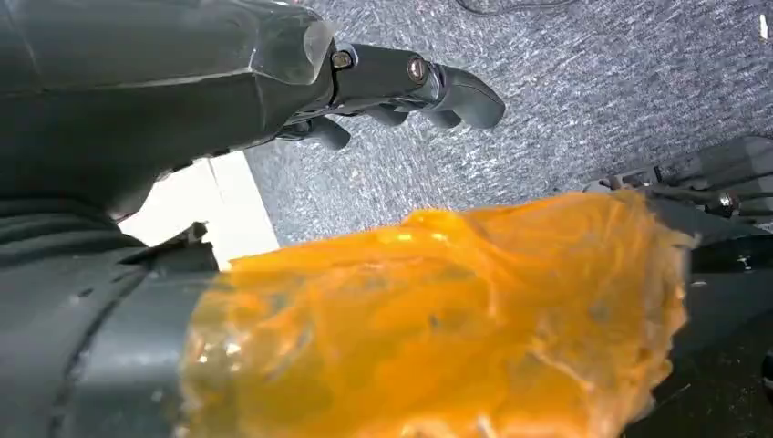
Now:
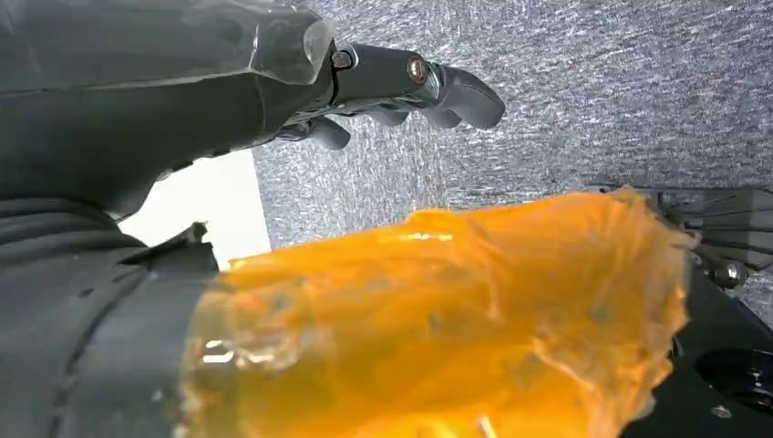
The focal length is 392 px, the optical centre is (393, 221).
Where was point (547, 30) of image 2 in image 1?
[506, 60]
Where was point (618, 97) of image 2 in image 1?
[587, 95]
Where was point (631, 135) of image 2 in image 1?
[611, 125]
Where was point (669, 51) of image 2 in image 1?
[616, 43]
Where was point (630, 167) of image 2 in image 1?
[621, 154]
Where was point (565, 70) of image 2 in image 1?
[533, 88]
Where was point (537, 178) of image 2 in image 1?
[539, 191]
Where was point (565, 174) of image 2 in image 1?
[564, 179]
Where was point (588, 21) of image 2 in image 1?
[538, 41]
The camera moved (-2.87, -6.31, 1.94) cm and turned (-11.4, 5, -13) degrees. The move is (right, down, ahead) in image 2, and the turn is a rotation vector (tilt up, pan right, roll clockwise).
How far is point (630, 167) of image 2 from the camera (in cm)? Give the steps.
Same point in image 1: (621, 154)
Lens distortion: small
Without the rotation = (621, 154) rotated by (11.4, -5, 13) degrees = (603, 126)
Disparity in y = 126 - 167 = -41 px
Pixels from centre = 126 - 221 = -95 px
Depth = (focal length * move down - pixels from centre * move ahead) / disparity = (392 * (-6.31) - (-95) * 1.94) / (-41) = (-2473.52 - (-184.3)) / (-41) = -2289.22 / (-41) = 55.8 cm
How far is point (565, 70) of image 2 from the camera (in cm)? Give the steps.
Same point in image 1: (533, 88)
Lens distortion: small
Without the rotation = (533, 88) rotated by (11.4, -5, 13) degrees = (542, 35)
Disparity in y = 35 - 70 = -35 px
Pixels from centre = 35 - 221 = -186 px
Depth = (focal length * move down - pixels from centre * move ahead) / disparity = (392 * (-6.31) - (-186) * 1.94) / (-35) = (-2473.52 - (-360.84)) / (-35) = -2112.68 / (-35) = 60.4 cm
